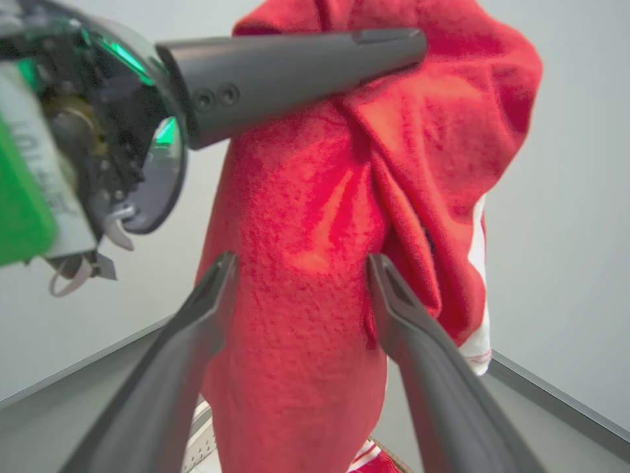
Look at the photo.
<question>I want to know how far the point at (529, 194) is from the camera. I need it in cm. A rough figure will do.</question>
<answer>Close to 52 cm.</answer>
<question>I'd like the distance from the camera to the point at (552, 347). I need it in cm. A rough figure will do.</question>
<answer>Roughly 57 cm from the viewpoint.</answer>
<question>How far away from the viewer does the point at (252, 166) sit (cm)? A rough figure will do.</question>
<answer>11 cm, roughly.</answer>
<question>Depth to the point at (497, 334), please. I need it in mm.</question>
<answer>624 mm, roughly.</answer>
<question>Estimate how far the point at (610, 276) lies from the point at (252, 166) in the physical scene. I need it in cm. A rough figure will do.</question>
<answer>Approximately 59 cm.</answer>
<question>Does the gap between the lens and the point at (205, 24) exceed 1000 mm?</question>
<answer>nope</answer>
